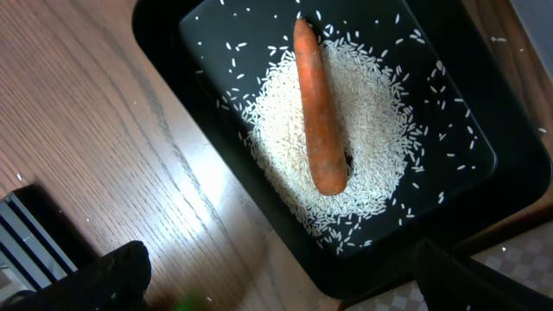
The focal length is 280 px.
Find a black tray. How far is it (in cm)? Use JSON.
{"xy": [510, 159], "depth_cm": 21.5}
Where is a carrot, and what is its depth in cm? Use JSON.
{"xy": [325, 148], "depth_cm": 21.0}
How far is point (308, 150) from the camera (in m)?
0.218
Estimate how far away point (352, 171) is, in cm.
23.7
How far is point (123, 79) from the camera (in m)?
0.240
